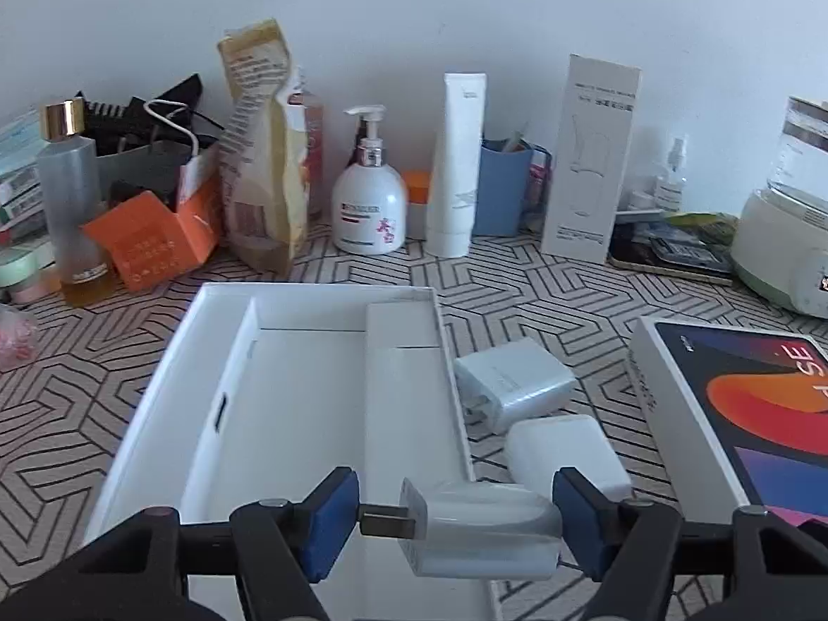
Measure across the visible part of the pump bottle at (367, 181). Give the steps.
Physical size ≈ 6.3 cm
Opposite edges: (337, 181), (402, 181)
Size in the image = 402 - 337 = 65 px
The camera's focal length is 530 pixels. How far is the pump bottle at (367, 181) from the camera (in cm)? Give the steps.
Distance = focal length · physical size / size in the image = 530 · 6.3 / 65 = 51.4 cm
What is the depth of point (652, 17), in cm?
50.5
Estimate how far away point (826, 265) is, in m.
0.451
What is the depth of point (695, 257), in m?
0.559
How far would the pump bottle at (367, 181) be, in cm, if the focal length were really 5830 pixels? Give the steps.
Distance = focal length · physical size / size in the image = 5830 · 6.3 / 65 = 565.1 cm
